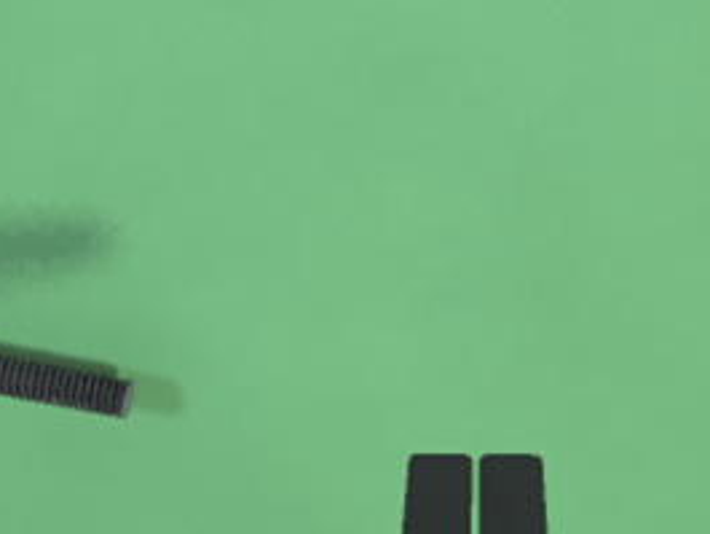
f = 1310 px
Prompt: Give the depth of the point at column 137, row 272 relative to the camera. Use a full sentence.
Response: The camera is separated from the point at column 137, row 272 by 24.9 cm.

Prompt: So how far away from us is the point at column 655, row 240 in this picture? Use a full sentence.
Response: The point at column 655, row 240 has a depth from the camera of 23.5 cm.

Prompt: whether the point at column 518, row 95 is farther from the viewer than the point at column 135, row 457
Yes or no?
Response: no

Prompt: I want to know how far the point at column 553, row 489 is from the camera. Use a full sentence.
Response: The point at column 553, row 489 has a depth from the camera of 26.1 cm.

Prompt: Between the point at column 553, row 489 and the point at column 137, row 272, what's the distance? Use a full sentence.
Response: The vector from the point at column 553, row 489 to the point at column 137, row 272 has a length of 9.2 cm.

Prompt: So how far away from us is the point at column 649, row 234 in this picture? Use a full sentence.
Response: The z-distance from the camera to the point at column 649, row 234 is 23.5 cm.

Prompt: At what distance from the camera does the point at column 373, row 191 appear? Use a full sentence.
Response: Measured from the camera, the point at column 373, row 191 is 23.7 cm away.

